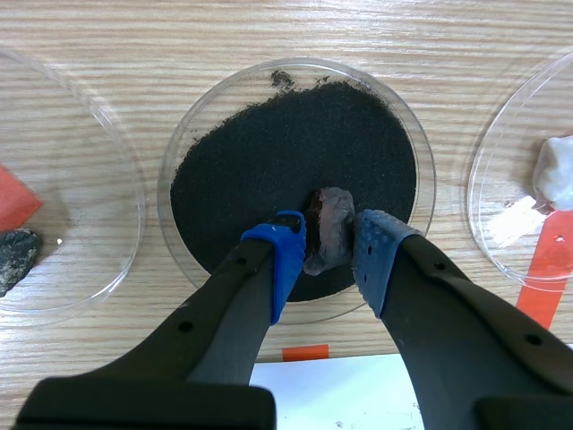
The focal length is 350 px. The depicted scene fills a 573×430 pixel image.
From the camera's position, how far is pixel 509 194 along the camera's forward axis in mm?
131

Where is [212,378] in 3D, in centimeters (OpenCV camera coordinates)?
(-1.8, 3.6, 8.0)

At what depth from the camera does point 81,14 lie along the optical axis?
0.319 ft

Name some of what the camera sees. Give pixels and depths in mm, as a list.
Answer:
- grey-brown mineral [330, 229]: 139 mm

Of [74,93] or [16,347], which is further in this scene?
[16,347]

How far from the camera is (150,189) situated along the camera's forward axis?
0.118 m

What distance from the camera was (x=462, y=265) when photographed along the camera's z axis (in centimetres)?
14.1

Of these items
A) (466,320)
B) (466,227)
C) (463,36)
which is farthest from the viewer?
(466,227)

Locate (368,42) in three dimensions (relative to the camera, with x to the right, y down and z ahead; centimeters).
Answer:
(2.4, -5.5, 10.6)

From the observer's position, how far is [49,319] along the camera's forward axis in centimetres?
13.3

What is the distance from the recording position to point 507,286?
0.483 ft

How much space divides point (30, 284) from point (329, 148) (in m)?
0.118

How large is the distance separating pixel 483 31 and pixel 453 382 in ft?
0.342

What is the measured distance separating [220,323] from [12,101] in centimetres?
9.2

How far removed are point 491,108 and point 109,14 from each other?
0.400ft

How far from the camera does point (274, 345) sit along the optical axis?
14.8 cm

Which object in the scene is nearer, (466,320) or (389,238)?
(466,320)

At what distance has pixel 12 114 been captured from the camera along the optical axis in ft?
0.345
